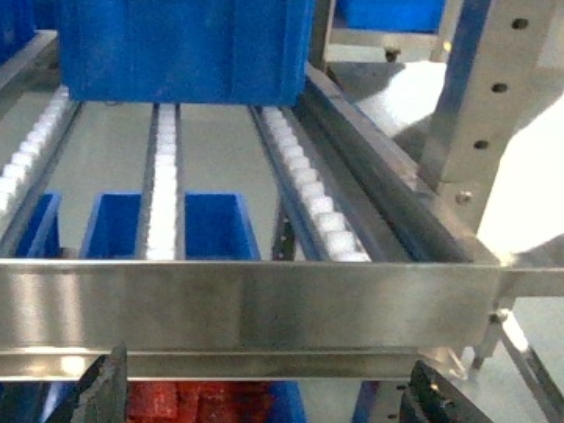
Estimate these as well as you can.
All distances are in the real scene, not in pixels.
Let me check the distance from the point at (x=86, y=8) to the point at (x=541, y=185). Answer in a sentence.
A straight line from the point at (x=86, y=8) to the point at (x=541, y=185) would be 621 millimetres long.

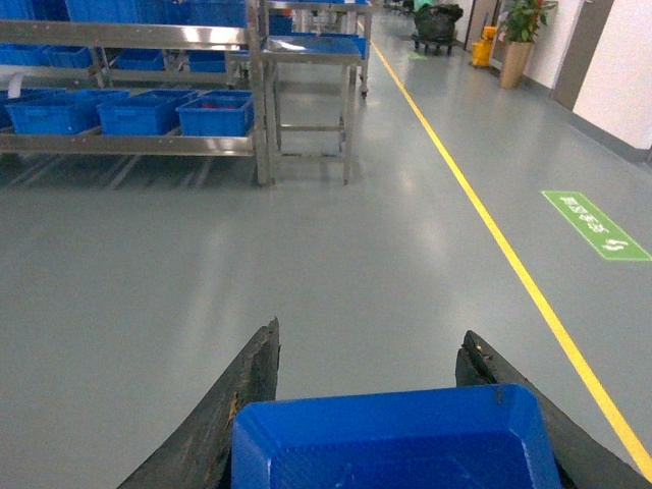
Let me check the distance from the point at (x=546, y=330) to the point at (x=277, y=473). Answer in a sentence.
A straight line from the point at (x=546, y=330) to the point at (x=277, y=473) would be 1848 millimetres long.

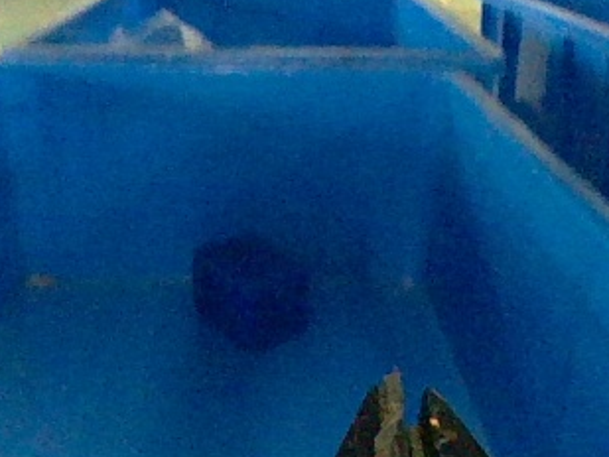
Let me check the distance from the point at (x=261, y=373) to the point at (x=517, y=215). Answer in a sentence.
A straight line from the point at (x=261, y=373) to the point at (x=517, y=215) would be 189 millimetres long.

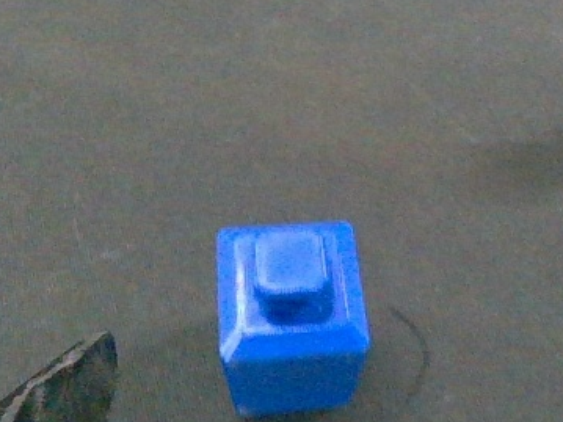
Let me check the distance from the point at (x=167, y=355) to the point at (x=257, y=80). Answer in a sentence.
A straight line from the point at (x=167, y=355) to the point at (x=257, y=80) would be 160 millimetres long.

